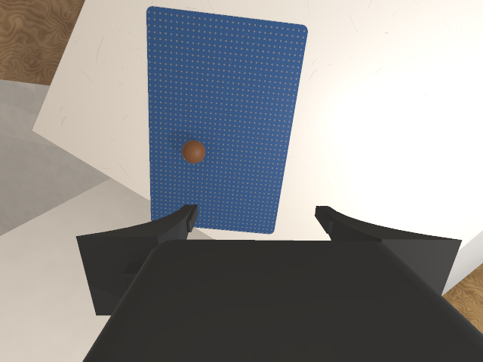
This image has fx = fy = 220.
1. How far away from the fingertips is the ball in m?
0.32 m
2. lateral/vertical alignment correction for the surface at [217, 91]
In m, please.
left: 0.05 m, up: 0.09 m
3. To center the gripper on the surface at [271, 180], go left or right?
right
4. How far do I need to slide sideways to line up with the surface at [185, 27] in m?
left: 0.11 m
